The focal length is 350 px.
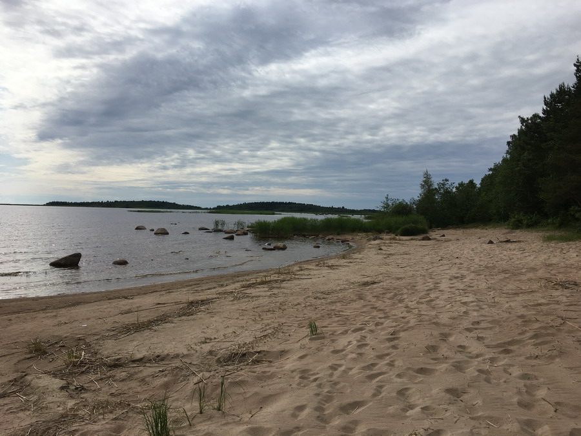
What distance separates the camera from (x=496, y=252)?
14164mm

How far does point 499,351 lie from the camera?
4.48 metres

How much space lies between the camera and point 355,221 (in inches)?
1615

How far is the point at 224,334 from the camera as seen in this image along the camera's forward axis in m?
6.04

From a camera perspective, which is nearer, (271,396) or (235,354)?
(271,396)

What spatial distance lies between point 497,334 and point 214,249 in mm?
22765

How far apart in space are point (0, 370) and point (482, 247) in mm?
17863

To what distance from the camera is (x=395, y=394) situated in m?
3.53

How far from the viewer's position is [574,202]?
2342 cm

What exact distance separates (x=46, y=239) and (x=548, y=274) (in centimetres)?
3553

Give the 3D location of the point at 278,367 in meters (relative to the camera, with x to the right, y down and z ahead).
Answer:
(-0.15, 1.89, 4.45)

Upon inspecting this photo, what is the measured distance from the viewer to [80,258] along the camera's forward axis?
749 inches

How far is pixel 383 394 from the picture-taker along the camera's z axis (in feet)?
11.7

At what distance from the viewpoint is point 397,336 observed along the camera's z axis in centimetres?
529

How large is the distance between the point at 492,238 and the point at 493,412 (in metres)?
23.4

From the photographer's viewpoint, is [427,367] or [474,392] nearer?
[474,392]

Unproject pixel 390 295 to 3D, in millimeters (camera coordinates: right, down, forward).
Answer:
(2314, 1785, 8141)

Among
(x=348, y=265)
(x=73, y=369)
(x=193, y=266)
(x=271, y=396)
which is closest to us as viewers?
(x=271, y=396)

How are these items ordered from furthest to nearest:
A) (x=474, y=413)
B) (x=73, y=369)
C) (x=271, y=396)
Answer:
(x=73, y=369)
(x=271, y=396)
(x=474, y=413)

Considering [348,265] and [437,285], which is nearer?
[437,285]

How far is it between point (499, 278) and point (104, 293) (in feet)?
38.5

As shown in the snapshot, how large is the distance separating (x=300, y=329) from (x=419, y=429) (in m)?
3.17

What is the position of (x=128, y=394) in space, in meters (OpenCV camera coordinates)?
(-1.87, 2.03, 4.06)
